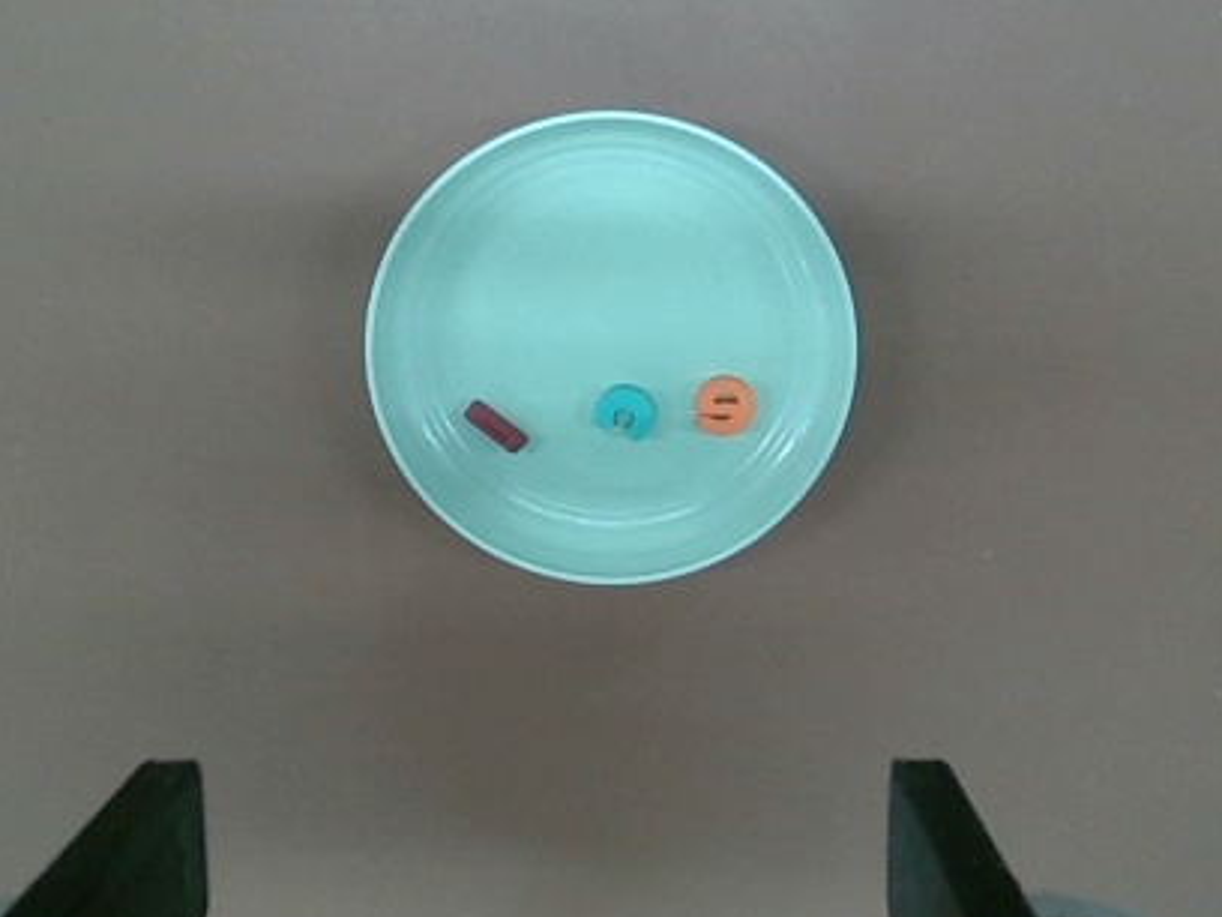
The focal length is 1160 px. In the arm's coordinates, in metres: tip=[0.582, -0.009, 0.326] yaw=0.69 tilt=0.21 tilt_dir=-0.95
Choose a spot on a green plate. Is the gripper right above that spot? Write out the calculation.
Green plate: at (597, 250)
Going straight down, the gripper lands at: (607, 261)
Error right in the picture ≈ -0.004 m
Error up in the picture ≈ 0.005 m
Picture right, in the arm's axes = (cos(yaw), sin(yaw)) = (cos(0.69), sin(0.69)) = (0.771, 0.637)
Picture up, in the arm's axes = (-sin(yaw), cos(yaw)) = (-0.637, 0.771)
Move = error right · picture right + error up · picture up = -0.004 · (0.771, 0.637) + 0.005 · (-0.637, 0.771) = (-0.006, 0.001) m
Target = tip + move = (0.582, -0.009) + (-0.006, 0.001) = (0.576, -0.008) m
Length of the move = √((-0.006)² + 0.001²) = 0.006 m
Lined up (within 0.02 m)? 0.006 < 0.02, so yes
